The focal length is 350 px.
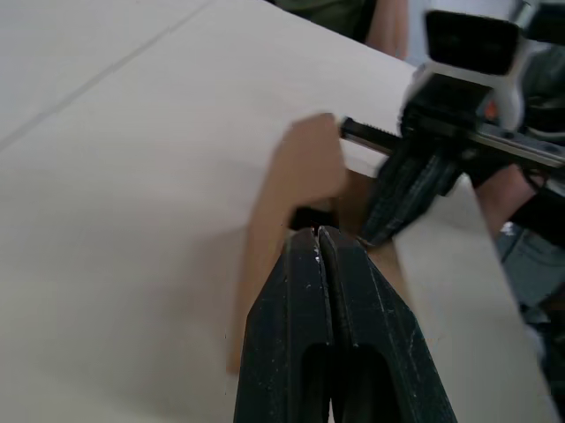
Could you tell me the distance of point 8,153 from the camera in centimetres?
21.7

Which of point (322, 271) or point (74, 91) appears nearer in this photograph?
point (322, 271)

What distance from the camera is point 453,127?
0.563 ft

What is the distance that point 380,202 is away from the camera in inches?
6.20

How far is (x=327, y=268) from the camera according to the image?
0.238ft

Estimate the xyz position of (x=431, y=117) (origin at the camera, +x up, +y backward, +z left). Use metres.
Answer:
(0.048, -0.175, -0.076)

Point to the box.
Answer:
[296, 176]

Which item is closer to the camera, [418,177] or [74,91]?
[418,177]

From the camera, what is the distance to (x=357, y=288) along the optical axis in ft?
0.213

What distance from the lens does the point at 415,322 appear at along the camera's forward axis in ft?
0.205

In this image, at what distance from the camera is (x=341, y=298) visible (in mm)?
63

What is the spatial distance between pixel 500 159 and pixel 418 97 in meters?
0.053

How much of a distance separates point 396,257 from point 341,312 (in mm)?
112

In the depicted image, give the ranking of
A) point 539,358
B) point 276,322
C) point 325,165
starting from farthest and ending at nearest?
point 539,358
point 325,165
point 276,322

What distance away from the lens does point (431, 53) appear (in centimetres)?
17.6

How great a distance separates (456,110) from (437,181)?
1.52 inches

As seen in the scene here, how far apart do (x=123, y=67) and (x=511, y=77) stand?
31.8 cm

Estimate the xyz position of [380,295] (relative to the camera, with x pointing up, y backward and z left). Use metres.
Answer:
(-0.016, -0.065, -0.019)
